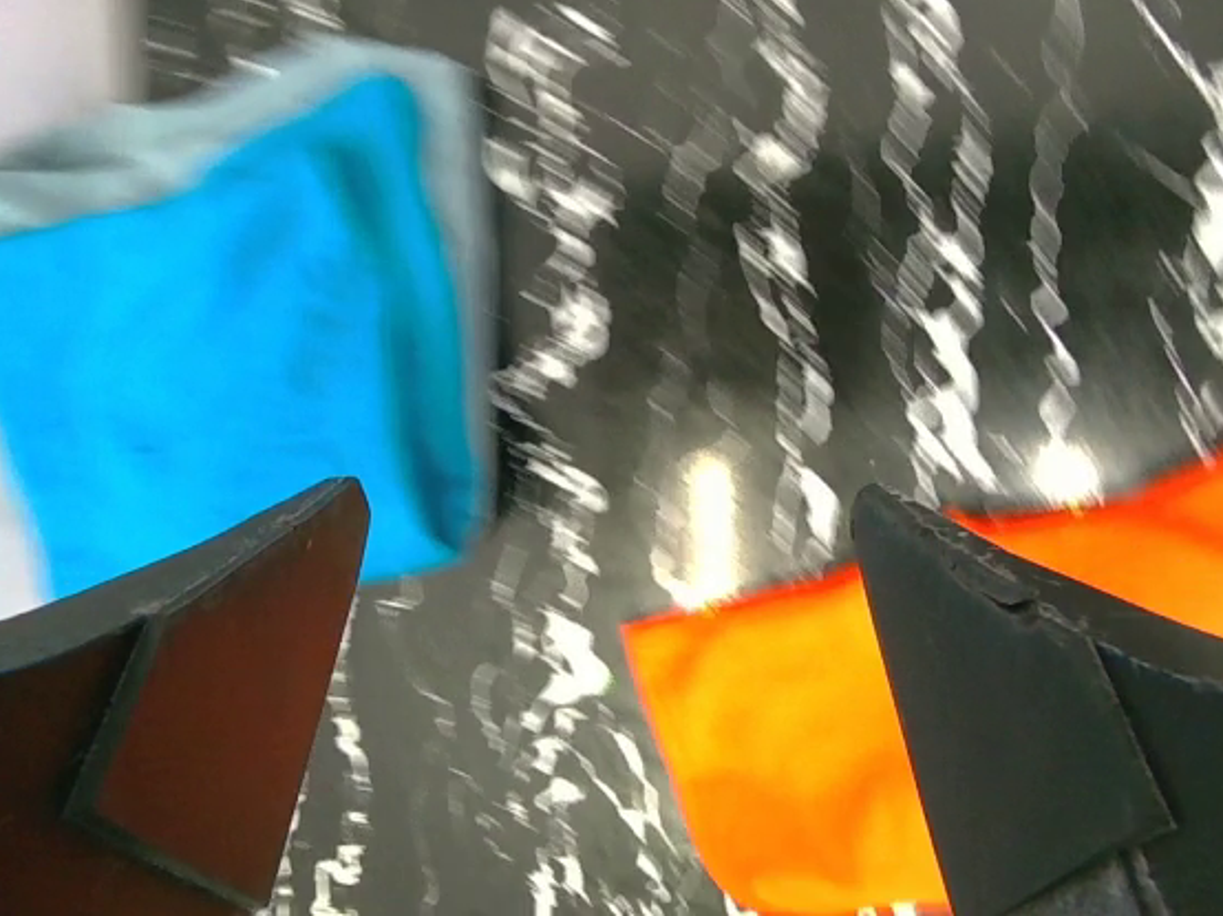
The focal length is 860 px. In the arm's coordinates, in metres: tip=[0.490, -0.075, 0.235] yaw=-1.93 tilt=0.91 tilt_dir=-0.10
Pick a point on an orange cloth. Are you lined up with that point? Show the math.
Orange cloth: pixel (764, 689)
Where the gripper would land, going straight down: (772, 443)
Offset right in the picture ~ 0.000 m
Offset up in the picture ~ -0.099 m
Picture right, in the arm's axes = (cos(yaw), sin(yaw)) = (cos(-1.93), sin(-1.93)) = (-0.352, -0.936)
Picture up, in the arm's axes = (-sin(yaw), cos(yaw)) = (0.936, -0.352)
Move = offset right * picture right + offset up * picture up = 0.000 * (-0.352, -0.936) + (-0.099) * (0.936, -0.352) = (-0.093, 0.035) m
New position = tip + move = (0.490, -0.075) + (-0.093, 0.035) = (0.397, -0.040) m
Distance to move = sqrt((-0.093)**2 + 0.035**2) = 0.099 m
Lined up (within 0.02 m)? 0.099 >= 0.02, so no
